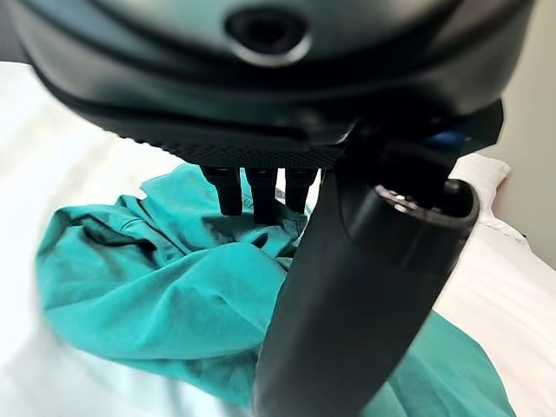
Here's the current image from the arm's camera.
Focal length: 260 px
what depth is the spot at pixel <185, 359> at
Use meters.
roughly 0.130 m
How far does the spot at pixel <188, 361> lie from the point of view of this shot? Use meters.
roughly 0.144 m
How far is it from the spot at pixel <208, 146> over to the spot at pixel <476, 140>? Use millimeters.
roughly 68 mm
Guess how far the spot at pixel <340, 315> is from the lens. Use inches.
roughly 2.6 in
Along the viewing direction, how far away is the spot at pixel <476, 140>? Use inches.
roughly 2.4 in
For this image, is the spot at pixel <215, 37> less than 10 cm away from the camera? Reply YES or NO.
YES
